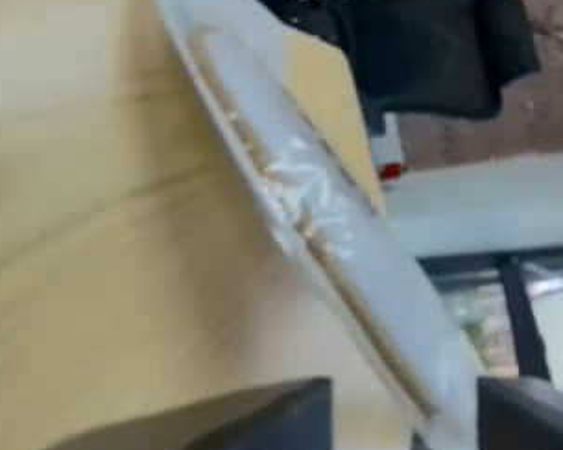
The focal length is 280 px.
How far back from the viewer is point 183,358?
0.14 meters

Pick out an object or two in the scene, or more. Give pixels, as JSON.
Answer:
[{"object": "bag", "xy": [362, 262]}]

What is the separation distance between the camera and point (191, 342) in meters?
0.15

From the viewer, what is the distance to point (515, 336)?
2.368ft

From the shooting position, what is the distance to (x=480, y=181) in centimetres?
149.0

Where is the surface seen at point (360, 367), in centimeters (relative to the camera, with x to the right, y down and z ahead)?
(7.8, 15.9, 27.8)

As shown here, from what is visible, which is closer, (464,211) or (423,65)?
(423,65)

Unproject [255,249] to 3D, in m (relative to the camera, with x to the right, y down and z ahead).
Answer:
(-0.017, 0.017, 0.196)

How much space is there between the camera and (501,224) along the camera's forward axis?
107.4 centimetres

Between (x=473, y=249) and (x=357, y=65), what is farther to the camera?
(x=473, y=249)

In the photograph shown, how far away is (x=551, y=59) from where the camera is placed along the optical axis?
1257mm

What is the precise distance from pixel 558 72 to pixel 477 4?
5.458 feet

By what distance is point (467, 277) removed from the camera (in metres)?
1.24

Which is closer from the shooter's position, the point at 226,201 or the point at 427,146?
the point at 226,201

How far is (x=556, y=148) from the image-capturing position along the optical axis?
1458 mm

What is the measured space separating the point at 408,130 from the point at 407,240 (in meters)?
1.22

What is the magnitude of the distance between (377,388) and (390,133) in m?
2.30

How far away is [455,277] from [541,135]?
1531 mm
